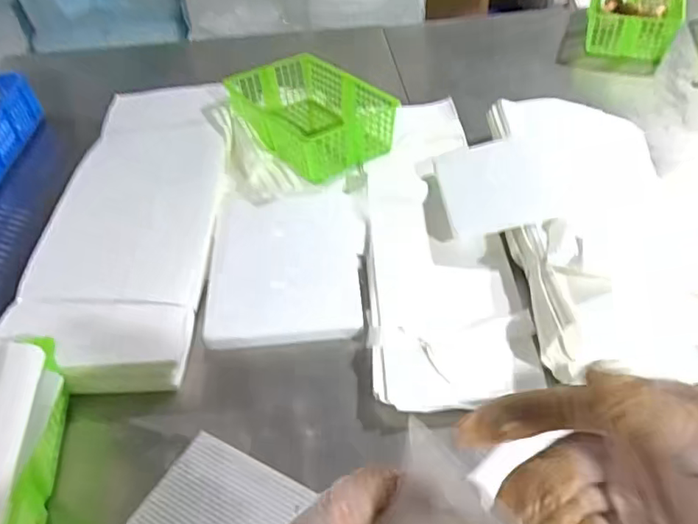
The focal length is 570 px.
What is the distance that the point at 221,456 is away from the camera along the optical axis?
0.69 meters

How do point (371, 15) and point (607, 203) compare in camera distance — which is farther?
point (371, 15)

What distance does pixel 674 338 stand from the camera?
833 millimetres

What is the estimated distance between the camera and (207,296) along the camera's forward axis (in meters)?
0.88

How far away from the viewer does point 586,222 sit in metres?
1.01

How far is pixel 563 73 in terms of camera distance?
1397mm

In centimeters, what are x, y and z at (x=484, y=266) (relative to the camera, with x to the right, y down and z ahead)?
(21.1, 0.6, 88.6)

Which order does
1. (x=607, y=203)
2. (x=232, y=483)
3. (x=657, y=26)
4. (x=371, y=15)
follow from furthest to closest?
1. (x=371, y=15)
2. (x=657, y=26)
3. (x=607, y=203)
4. (x=232, y=483)

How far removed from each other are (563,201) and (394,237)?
1.077 feet

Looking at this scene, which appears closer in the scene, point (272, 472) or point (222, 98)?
point (272, 472)

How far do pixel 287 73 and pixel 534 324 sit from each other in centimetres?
80.5

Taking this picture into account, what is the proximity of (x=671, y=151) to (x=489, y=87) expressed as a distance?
0.43 metres

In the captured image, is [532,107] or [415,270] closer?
[415,270]

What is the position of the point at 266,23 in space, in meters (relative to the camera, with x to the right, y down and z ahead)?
(-0.317, -0.923, 2.200)

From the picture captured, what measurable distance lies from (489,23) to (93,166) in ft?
3.72

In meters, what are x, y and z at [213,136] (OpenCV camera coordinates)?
(-0.271, -0.250, 1.135)

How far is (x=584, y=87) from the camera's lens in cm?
135.1

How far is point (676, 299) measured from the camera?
87.9 cm

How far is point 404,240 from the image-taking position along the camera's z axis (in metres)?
0.94

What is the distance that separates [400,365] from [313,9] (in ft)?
5.95

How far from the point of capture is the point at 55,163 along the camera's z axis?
1.33 meters

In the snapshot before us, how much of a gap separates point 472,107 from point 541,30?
15.19 inches

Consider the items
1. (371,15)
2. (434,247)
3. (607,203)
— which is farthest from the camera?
(371,15)
